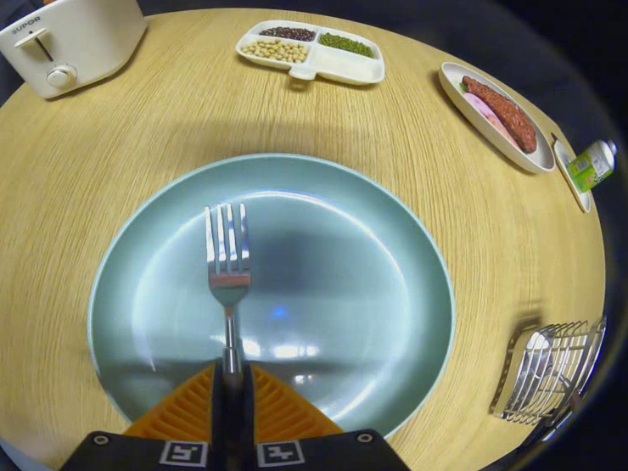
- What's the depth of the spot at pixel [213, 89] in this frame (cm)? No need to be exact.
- 21 centimetres
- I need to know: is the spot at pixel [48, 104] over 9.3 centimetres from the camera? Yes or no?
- yes
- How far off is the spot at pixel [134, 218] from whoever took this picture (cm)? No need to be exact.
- 13 centimetres
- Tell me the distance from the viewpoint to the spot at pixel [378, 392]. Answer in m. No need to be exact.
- 0.15 metres
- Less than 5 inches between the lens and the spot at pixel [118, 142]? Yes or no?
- no
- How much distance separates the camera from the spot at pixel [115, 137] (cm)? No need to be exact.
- 18 centimetres
